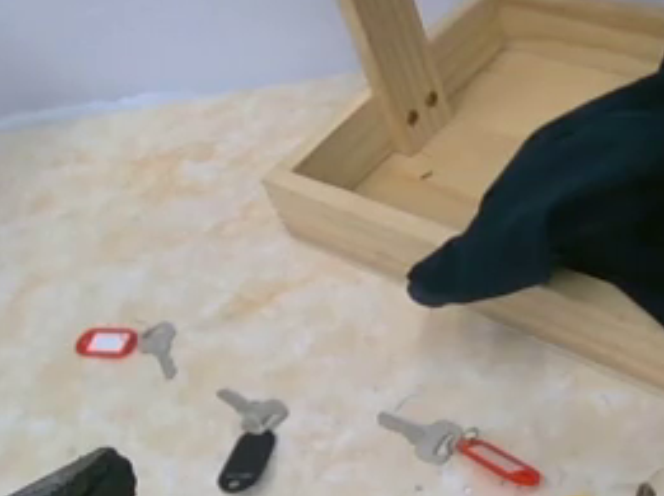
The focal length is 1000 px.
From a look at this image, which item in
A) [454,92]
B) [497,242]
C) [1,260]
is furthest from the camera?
[1,260]

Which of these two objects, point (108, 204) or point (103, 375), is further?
point (108, 204)

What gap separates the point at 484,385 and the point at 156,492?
0.19 meters

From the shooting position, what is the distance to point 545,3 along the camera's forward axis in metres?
0.69

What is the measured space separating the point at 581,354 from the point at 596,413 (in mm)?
36

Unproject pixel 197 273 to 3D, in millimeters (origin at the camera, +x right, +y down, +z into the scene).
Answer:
(-88, 18, 687)

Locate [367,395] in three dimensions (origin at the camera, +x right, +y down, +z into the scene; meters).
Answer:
(0.020, 0.082, 0.549)

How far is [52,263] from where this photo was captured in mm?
763

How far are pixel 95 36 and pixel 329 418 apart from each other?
1.513 feet

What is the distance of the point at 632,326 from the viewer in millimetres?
451

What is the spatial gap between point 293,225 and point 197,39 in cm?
25.5

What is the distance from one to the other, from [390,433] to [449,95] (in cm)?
27.7

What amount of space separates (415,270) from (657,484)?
0.507 ft

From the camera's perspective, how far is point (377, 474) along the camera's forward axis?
505mm

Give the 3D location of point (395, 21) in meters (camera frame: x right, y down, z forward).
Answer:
(0.042, -0.142, 0.645)

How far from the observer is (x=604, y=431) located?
472mm

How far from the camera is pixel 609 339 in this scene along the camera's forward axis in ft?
1.56

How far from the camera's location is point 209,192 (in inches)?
29.76

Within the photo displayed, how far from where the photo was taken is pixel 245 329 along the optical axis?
24.67 inches

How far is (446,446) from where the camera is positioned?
50.0 centimetres

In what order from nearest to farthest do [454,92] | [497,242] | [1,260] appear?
[497,242] < [454,92] < [1,260]

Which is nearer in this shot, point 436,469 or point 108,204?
point 436,469

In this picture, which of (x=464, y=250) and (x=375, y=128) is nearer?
(x=464, y=250)
